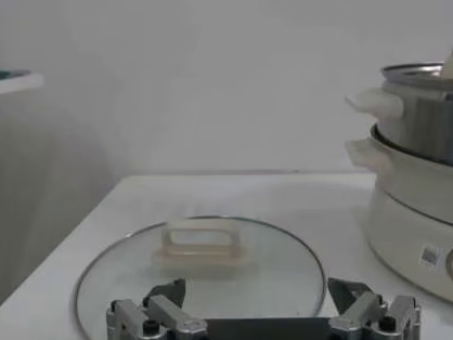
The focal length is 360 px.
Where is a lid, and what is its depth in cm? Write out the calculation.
Position in the image: (247, 264)
Edges: (74, 298), (315, 256)
Size in pixels = √((315 - 74)² + (298 - 256)²) = 245 px
True size ≈ 28.6 cm
Depth = focal length · true size / size in pixels = 360 · 28.6 / 245 = 42.0 cm
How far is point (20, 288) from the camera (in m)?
0.41
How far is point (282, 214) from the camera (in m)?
0.56
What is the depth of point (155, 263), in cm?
44.2
